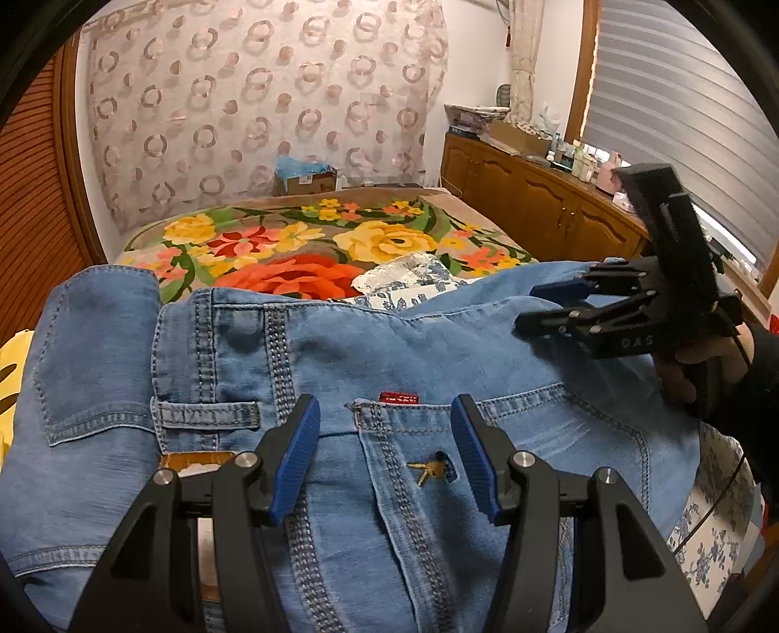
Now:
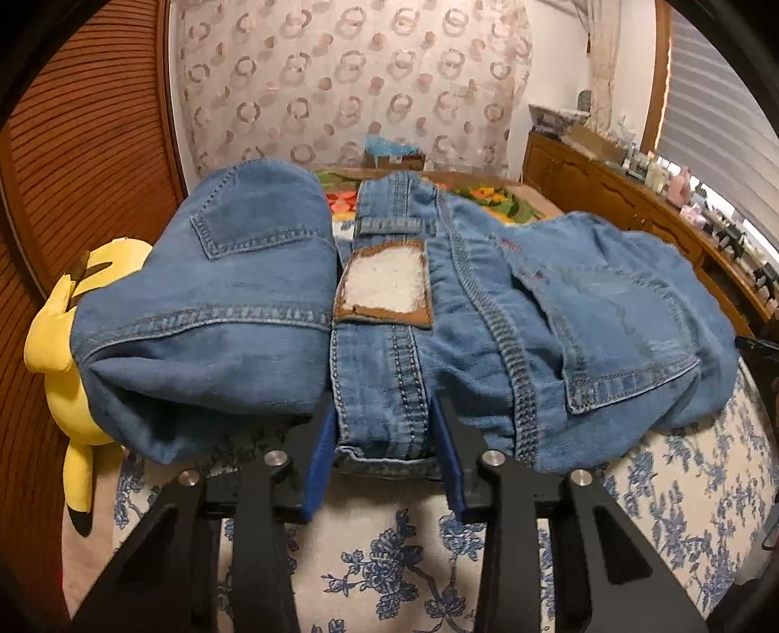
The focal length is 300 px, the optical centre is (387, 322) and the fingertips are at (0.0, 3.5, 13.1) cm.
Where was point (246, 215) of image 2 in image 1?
[68, 381]
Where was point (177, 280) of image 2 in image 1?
[30, 488]
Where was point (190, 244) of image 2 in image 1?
[36, 414]
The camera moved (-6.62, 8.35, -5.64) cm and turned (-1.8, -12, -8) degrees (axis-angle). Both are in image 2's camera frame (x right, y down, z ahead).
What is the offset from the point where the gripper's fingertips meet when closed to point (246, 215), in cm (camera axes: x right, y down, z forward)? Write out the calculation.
Same point in image 1: (68, 381)
Lens distortion: too large to triangulate
Depth by eye: about 20.0 cm
Right of the camera: about -10.8 cm
Down from the camera: about -8.2 cm
Offset = (right, down, depth) - fingertips = (-10.8, -8.2, 20.0) - (0.0, 3.5, 13.1) = (-10.8, -11.7, 6.9) cm
Between the fingers? no
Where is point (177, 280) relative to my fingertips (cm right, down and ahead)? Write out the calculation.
Same point in image 1: (30, 488)
Lens distortion: too large to triangulate
Depth by eye: about 13.8 cm
Right of the camera: about -11.9 cm
Down from the camera: about -2.4 cm
Offset = (right, down, depth) - fingertips = (-11.9, -2.4, 13.8) - (0.0, 3.5, 13.1) = (-11.9, -5.9, 0.7) cm
Between the fingers? no
